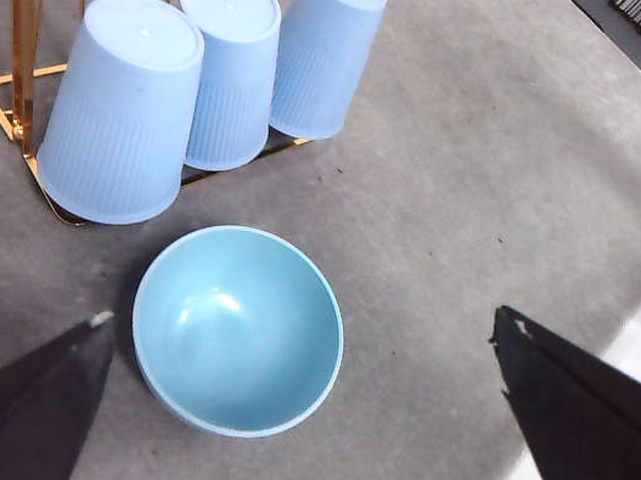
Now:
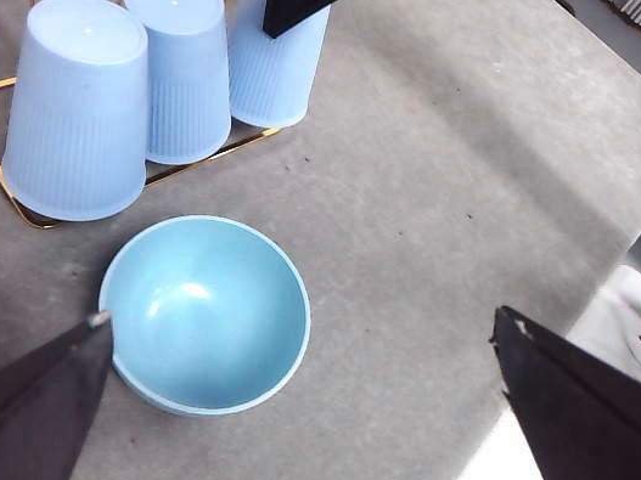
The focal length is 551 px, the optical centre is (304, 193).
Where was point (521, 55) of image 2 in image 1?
[557, 76]
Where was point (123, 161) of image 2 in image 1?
[164, 166]
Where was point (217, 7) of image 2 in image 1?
[273, 16]
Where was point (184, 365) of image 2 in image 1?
[209, 378]
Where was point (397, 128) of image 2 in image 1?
[430, 143]
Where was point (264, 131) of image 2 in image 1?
[299, 140]
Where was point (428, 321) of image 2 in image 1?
[455, 347]
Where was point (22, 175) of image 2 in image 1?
[60, 173]
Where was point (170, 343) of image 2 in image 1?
[197, 354]
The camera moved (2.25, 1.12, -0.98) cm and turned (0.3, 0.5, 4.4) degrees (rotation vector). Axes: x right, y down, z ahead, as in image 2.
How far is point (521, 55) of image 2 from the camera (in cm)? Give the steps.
Same point in image 1: (557, 76)
Lens distortion: small
Corrected for the turn = (557, 76) rotated by (-0.3, -0.5, -4.4) degrees = (541, 61)
Shift in x = 541 - 521 = 20 px
Pixels from centre = 541 - 304 = 237 px
Depth = (focal length * move right - pixels from centre * move ahead) / shift = (551 * 2.25 - 237 * (-0.98)) / 20 = (1239.75 - (-232.26)) / 20 = 1472.01 / 20 = 73.6 cm
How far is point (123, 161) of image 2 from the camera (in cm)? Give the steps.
Same point in image 1: (164, 166)
Lens distortion: small
Corrected for the turn = (164, 166) rotated by (-0.3, -0.5, -4.4) degrees = (157, 180)
Shift in x = 157 - 123 = 34 px
Pixels from centre = 157 - 304 = -147 px
Depth = (focal length * move right - pixels from centre * move ahead) / shift = (551 * 2.25 - (-147) * (-0.98)) / 34 = (1239.75 - 144.06) / 34 = 1095.69 / 34 = 32.2 cm
